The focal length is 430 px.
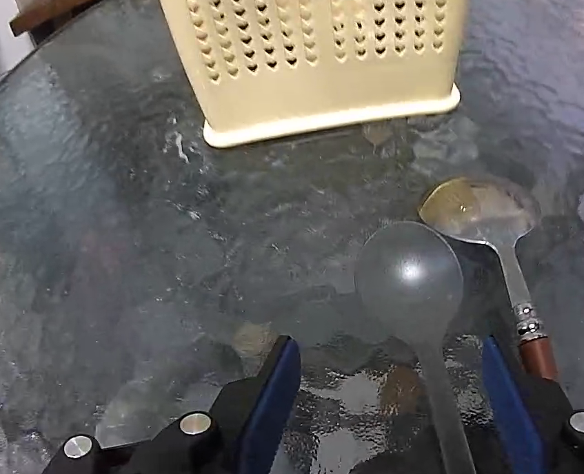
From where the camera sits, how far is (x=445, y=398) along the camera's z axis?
11.9 centimetres

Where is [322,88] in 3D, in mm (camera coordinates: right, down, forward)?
(12, -68, 186)

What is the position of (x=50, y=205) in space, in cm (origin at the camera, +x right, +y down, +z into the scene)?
(-14.1, -1.7, 21.6)

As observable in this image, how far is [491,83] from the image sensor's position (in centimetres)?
21.0

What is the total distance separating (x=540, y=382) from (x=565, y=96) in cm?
19.3

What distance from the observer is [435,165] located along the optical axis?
0.178 meters

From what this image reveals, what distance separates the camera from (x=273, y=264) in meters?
0.162

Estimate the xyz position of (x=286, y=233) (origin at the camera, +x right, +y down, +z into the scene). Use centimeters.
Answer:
(-0.2, -0.1, 17.0)

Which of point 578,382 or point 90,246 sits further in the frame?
point 90,246

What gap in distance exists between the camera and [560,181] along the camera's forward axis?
16.0cm

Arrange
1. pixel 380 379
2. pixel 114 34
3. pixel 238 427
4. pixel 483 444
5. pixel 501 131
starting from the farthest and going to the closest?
pixel 114 34 > pixel 501 131 > pixel 380 379 > pixel 483 444 > pixel 238 427

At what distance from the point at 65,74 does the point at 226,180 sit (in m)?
0.260

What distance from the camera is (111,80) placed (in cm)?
29.4

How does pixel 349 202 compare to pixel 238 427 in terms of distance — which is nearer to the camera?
pixel 238 427

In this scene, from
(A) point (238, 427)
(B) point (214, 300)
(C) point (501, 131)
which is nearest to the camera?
(A) point (238, 427)

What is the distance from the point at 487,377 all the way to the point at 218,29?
0.527ft

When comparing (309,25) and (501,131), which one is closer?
(309,25)

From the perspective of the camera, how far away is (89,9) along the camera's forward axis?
0.453 metres

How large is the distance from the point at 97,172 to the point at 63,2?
0.653 meters

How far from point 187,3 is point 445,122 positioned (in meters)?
0.133

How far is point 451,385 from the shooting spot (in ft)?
0.395

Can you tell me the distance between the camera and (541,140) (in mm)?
176

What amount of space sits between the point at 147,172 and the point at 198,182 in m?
0.035
